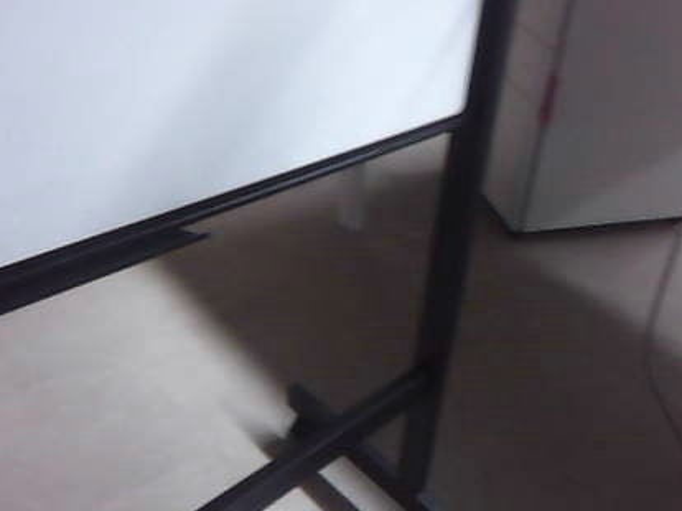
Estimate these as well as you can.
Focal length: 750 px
Which of the point at (618, 182) and the point at (616, 15) is the camera farther from?
the point at (618, 182)

What's the range from the camera to the point at (554, 384)?
1.39 m

Distance of the point at (190, 318) from the lens?
1.54 m

Find the distance between the point at (557, 241) and the point at (616, 15).
0.54 m

What is the true 3D distance from the point at (554, 384) to the point at (618, 182)?
0.62 m

camera to the point at (320, 396) distance pls
1.37 m

Roughly how much farther back than the point at (557, 241) is the point at (419, 168)?
0.32 m

I need the actual distance from the point at (190, 318) to the point at (419, 168), not the on-screen one.
0.88 m

